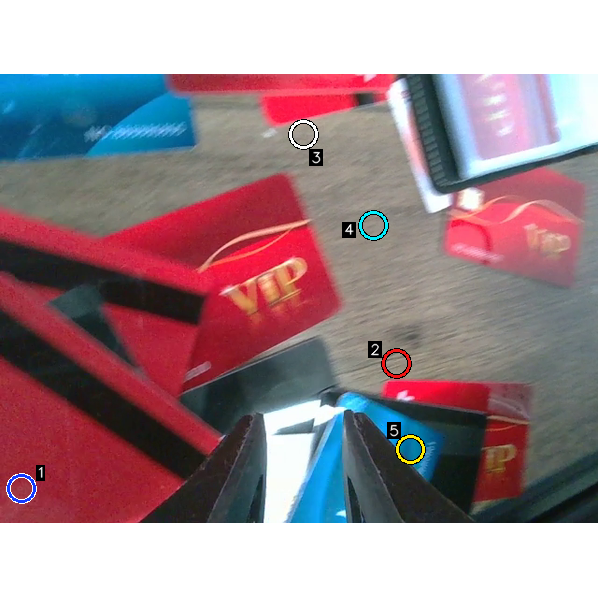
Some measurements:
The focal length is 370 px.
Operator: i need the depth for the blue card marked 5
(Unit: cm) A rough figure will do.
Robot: 15 cm
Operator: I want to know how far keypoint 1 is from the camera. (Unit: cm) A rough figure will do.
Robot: 10 cm
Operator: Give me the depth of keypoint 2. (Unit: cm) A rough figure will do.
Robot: 15 cm
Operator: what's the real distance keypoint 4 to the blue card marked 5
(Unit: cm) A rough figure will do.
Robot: 9 cm
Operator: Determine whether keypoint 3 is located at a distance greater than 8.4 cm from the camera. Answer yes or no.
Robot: yes
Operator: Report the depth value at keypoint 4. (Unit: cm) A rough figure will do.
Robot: 14 cm
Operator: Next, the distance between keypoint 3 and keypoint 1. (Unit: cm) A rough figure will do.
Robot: 14 cm
